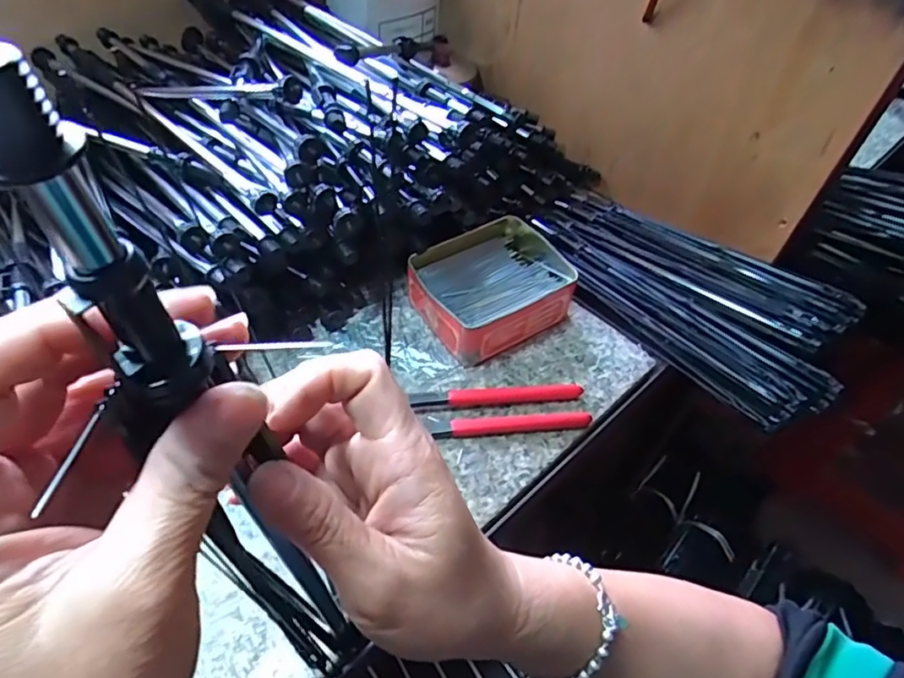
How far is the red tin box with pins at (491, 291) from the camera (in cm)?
49.8
